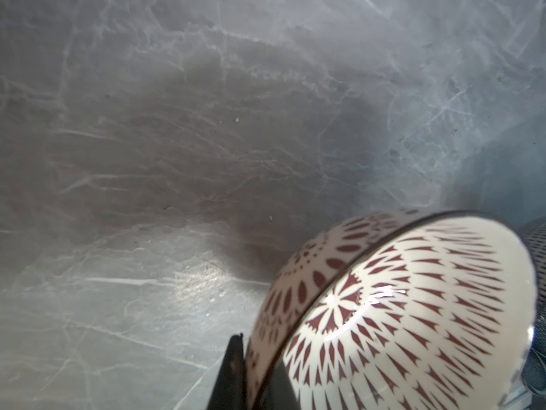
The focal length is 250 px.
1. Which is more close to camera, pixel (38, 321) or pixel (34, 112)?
pixel (34, 112)
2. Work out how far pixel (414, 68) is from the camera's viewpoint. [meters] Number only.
0.149
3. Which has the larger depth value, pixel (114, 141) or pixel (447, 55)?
pixel (447, 55)
